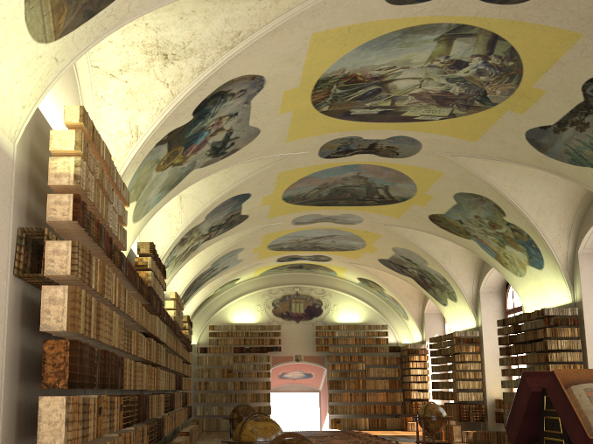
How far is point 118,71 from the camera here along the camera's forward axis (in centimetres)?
1129

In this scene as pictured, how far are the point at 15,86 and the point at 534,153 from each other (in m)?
12.7

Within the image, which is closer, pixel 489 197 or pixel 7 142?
pixel 7 142

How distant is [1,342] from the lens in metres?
6.94

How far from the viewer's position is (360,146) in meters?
18.6

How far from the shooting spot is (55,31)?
725cm

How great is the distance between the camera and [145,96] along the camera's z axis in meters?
11.7

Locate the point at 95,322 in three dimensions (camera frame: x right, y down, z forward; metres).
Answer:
(-2.32, 1.17, 8.82)

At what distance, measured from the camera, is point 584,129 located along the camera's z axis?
15284 millimetres

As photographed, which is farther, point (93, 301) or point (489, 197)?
point (489, 197)

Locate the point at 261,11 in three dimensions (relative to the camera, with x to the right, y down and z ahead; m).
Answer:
(-0.50, -2.95, 10.93)

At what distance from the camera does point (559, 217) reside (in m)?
20.3

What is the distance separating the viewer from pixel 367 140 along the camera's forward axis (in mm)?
18219

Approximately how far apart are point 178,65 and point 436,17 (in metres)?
4.10

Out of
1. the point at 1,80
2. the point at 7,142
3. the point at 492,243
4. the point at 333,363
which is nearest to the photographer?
the point at 1,80

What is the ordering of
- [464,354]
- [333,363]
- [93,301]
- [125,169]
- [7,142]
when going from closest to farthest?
[7,142], [93,301], [125,169], [464,354], [333,363]

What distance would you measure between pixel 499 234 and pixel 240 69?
1234 cm

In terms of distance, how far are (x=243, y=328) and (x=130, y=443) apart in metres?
24.3

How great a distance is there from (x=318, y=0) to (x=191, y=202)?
9.06 meters

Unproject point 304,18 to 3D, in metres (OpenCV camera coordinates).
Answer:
(0.11, -2.97, 11.45)

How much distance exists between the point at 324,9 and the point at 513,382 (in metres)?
14.5

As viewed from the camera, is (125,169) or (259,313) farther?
(259,313)

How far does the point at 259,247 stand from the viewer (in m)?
29.7
